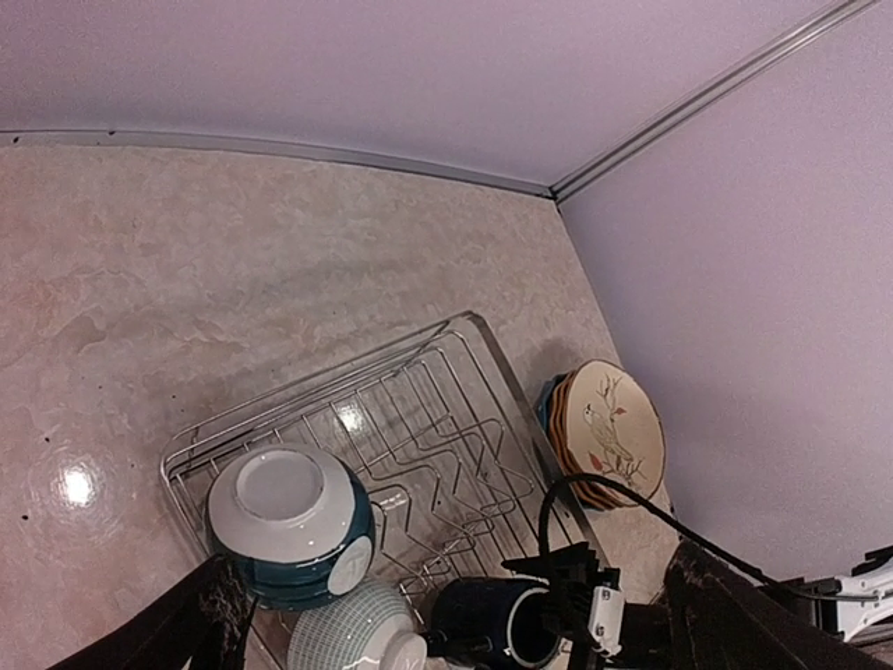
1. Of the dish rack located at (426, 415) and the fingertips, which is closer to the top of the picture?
The dish rack located at (426, 415) is closer to the top edge than the fingertips.
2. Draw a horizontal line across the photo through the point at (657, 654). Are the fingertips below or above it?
In the photo, the fingertips are above the point at (657, 654).
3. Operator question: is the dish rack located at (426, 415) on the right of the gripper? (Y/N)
N
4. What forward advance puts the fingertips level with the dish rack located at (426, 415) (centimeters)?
The forward offset of the dish rack located at (426, 415) from the gripper's fingertips along the gripper's axis is 36 cm.
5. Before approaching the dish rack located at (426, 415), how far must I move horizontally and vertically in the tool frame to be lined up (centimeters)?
To center the dish rack located at (426, 415) on the tool axis, the gripper moves 2 cm left and 21 cm down.
